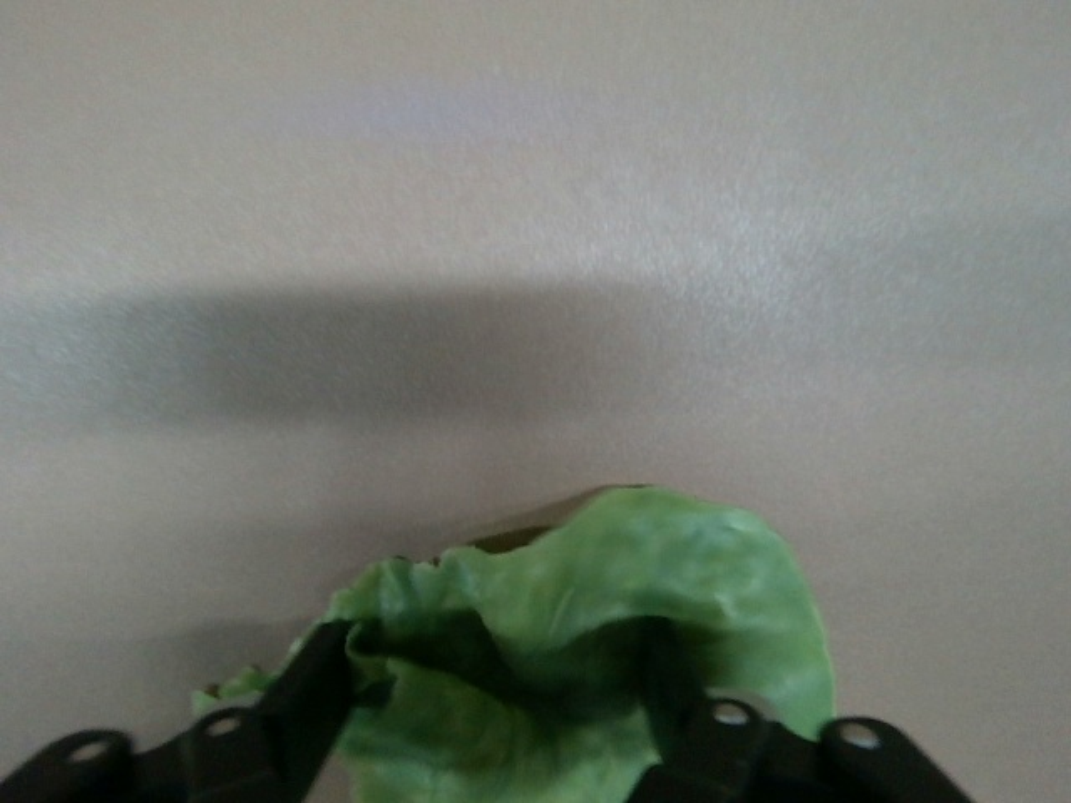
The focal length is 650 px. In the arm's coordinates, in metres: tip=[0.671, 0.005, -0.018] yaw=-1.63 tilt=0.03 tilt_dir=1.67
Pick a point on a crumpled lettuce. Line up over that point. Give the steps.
Crumpled lettuce: at (586, 636)
Where the gripper would land: (496, 639)
Gap right in the picture: about 0.022 m
Gap up in the picture: about 0.019 m
Picture right, in the arm's axes = (cos(yaw), sin(yaw)) = (cos(-1.63), sin(-1.63)) = (-0.059, -0.998)
Picture up, in the arm's axes = (-sin(yaw), cos(yaw)) = (0.998, -0.059)
Move = gap right * picture right + gap up * picture up = 0.022 * (-0.059, -0.998) + 0.019 * (0.998, -0.059) = (0.018, -0.023) m
Goal = tip + move = (0.671, 0.005) + (0.018, -0.023) = (0.689, -0.018) m
Distance to move = sqrt(0.018^2 + (-0.023)^2) = 0.029 m
Lined up before moving (within 0.02 m)? 0.029 >= 0.02, so no
